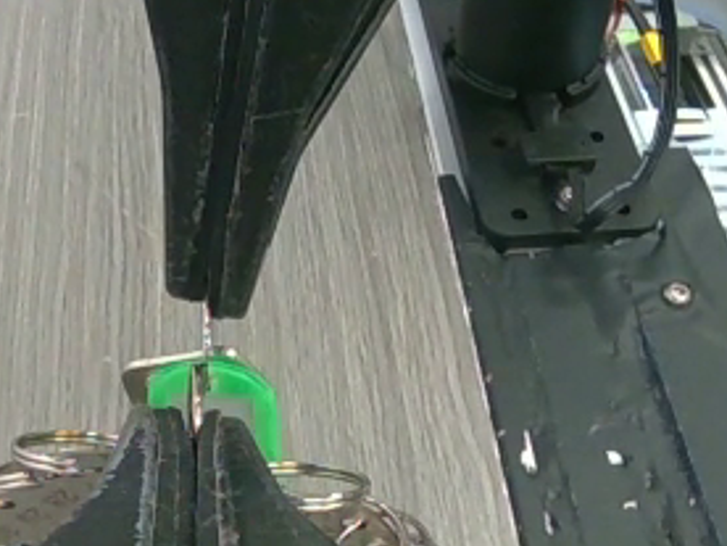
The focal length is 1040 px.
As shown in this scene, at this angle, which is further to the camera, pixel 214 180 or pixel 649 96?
pixel 649 96

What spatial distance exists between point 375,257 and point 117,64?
0.162 metres

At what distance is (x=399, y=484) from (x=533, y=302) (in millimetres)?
93

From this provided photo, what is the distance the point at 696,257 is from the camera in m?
0.412

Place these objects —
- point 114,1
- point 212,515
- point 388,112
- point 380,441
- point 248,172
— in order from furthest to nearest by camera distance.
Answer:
point 114,1
point 388,112
point 380,441
point 248,172
point 212,515

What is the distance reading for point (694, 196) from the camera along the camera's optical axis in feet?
1.410

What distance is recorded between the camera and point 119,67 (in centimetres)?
47.1

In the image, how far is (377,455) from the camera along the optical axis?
0.351 metres

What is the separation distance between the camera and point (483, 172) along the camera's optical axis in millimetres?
426

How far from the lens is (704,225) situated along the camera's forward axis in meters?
0.422

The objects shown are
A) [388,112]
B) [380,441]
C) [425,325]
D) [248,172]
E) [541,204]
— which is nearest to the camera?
[248,172]

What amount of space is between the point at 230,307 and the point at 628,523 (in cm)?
22.3

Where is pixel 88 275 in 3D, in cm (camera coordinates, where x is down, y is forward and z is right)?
(0.1, 39.2, -10.7)

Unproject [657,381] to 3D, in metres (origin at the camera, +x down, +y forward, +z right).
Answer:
(0.038, 0.376, 0.101)

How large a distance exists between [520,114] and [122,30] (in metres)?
0.191

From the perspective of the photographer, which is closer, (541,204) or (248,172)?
(248,172)

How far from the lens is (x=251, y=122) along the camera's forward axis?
0.137 metres

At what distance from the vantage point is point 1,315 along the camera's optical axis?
1.238 feet

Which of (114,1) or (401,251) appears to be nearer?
(401,251)

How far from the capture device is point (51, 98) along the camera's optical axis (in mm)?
455

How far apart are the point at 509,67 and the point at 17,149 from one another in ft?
0.688

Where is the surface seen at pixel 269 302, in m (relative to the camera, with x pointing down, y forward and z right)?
(0.011, 0.390, -0.036)

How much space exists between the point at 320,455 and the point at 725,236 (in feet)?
0.600
